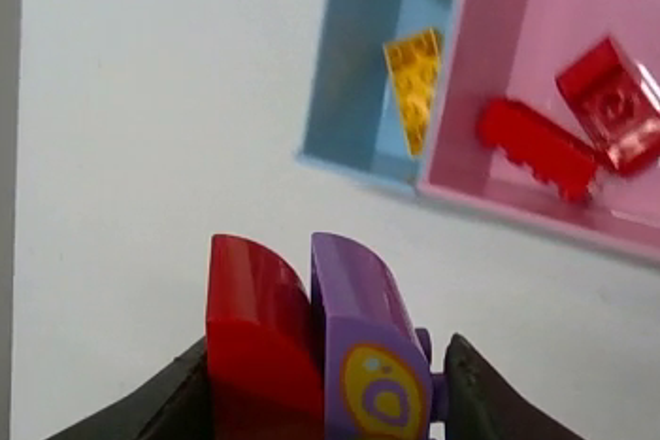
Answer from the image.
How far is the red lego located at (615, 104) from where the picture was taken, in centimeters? 35.1 cm
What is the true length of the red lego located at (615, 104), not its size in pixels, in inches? 2.4 in
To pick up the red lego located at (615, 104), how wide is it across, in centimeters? 3.4 cm
